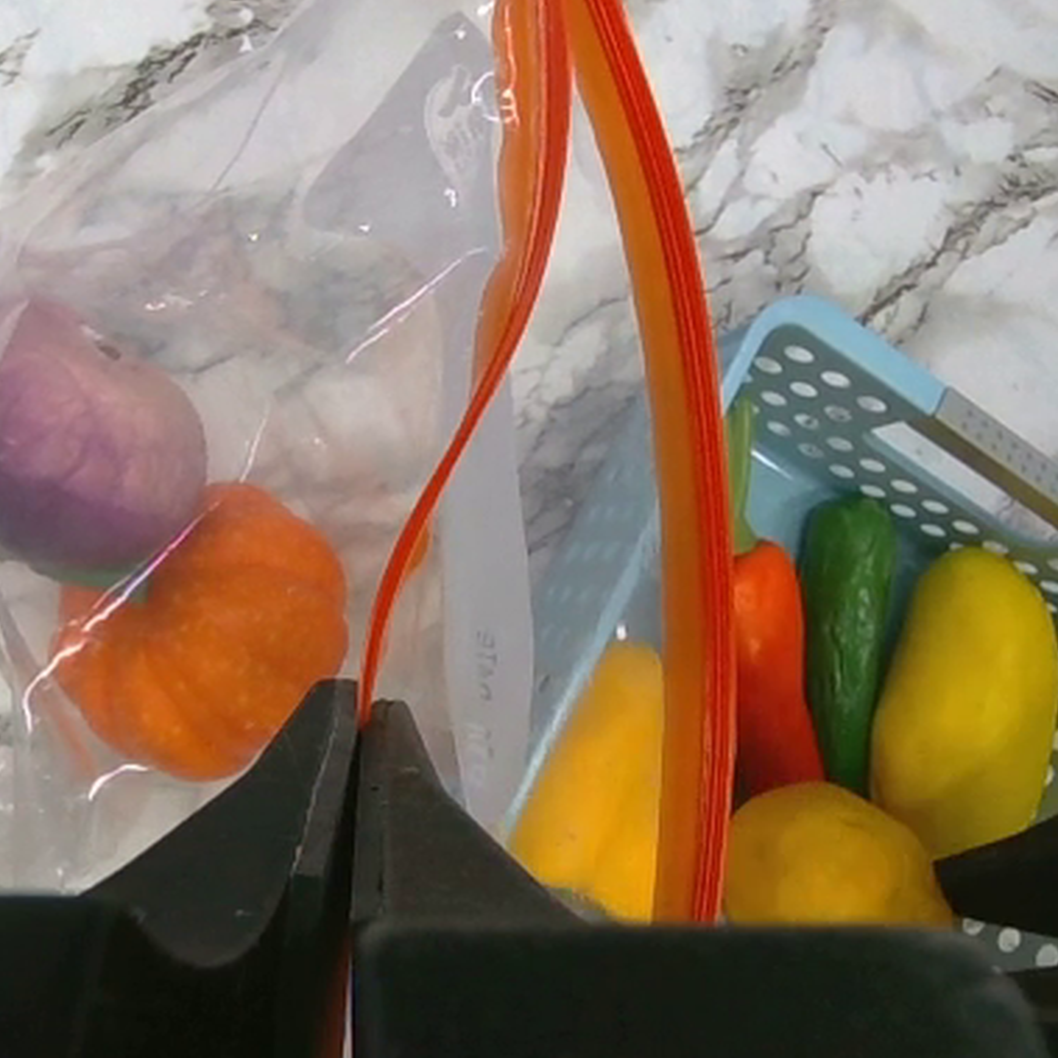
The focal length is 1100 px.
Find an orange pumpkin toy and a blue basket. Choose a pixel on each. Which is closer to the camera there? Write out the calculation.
Orange pumpkin toy: pixel (185, 674), depth: about 27.5 cm
Blue basket: pixel (855, 420), depth: about 35.0 cm
Compare the depths: 27.5 < 35.0
Closer to the camera: orange pumpkin toy
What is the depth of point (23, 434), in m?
0.27
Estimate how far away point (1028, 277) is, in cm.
43.2
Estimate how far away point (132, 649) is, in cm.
28.2
